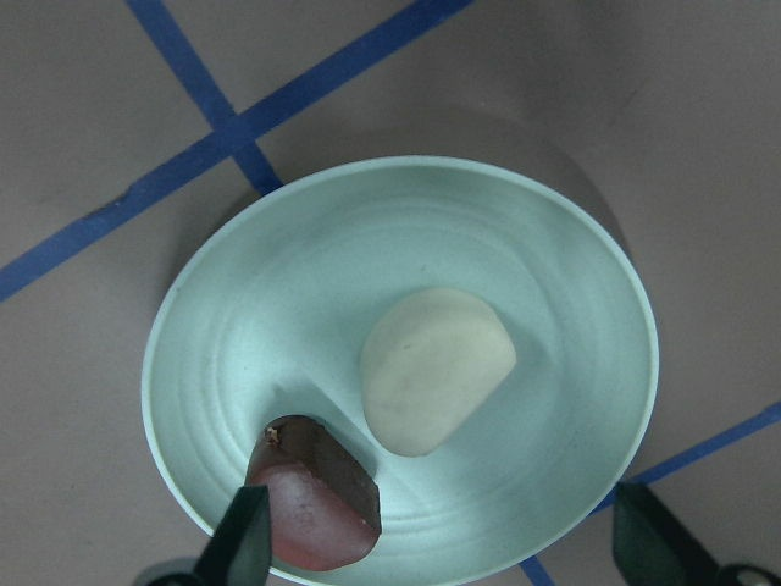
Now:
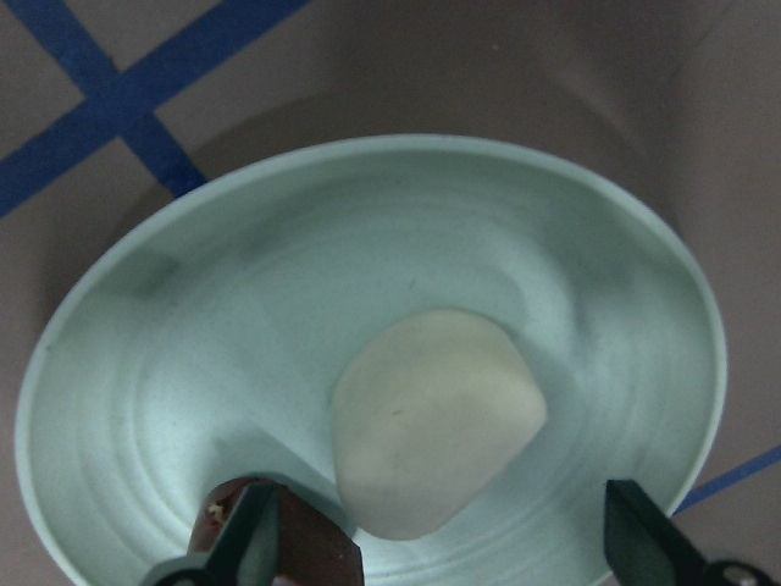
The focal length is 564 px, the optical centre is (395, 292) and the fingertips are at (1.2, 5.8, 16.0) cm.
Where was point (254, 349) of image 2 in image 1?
[307, 312]
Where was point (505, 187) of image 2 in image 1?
[488, 197]
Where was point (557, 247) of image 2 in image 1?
[528, 245]
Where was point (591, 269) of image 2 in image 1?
[553, 262]
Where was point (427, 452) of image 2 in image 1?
[428, 378]
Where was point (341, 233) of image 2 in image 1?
[374, 228]
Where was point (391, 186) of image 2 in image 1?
[410, 194]
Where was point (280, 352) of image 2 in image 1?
[325, 315]
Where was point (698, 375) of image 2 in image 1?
[637, 345]
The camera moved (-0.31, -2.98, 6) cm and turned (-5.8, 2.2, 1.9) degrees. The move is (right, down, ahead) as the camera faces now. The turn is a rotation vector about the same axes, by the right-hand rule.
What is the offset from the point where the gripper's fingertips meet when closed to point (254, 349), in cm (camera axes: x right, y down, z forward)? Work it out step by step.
In image 1: (307, 312)
Lens distortion: small
Corrected for the turn = (307, 312) rotated by (5.8, -2.2, -1.9) degrees = (284, 258)
Shift in y = 258 − 349 = -91 px
Pixels from centre = 258 − 292 = -34 px
Depth = (focal length × move down − pixels from centre × move ahead) / shift = (564 × (-2.98) − (-34) × 6) / (-91) = (-1680.72 − (-204)) / (-91) = -1476.72 / (-91) = 16.2 cm
Right of the camera = (x − centre x) × depth / focal length = (254 − 395) × 16.2 / 564 = -4.0 cm
Down from the camera = (y − centre y) × depth / focal length = (349 − 292) × 16.2 / 564 = 1.6 cm
Offset = (right, down, depth) − fingertips = (-4.0, 1.6, 16.2) − (1.2, 5.8, 16.0) = (-5.2, -4.2, 0.2) cm
Would closing now pinch that exact spot? no
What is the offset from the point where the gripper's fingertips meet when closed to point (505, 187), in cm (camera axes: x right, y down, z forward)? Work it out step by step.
In image 1: (488, 197)
Lens distortion: small
Corrected for the turn = (488, 197) rotated by (5.8, -2.2, -1.9) degrees = (464, 135)
Shift in y = 135 − 187 = -52 px
Pixels from centre = 135 − 292 = -157 px
Depth = (focal length × move down − pixels from centre × move ahead) / shift = (564 × (-2.98) − (-157) × 6) / (-52) = (-1680.72 − (-942)) / (-52) = -738.72 / (-52) = 14.2 cm
Right of the camera = (x − centre x) × depth / focal length = (505 − 395) × 14.2 / 564 = 2.8 cm
Down from the camera = (y − centre y) × depth / focal length = (187 − 292) × 14.2 / 564 = -2.6 cm
Offset = (right, down, depth) − fingertips = (2.8, -2.6, 14.2) − (1.2, 5.8, 16.0) = (1.6, -8.4, -1.8) cm
Would closing now pinch that exact spot? no
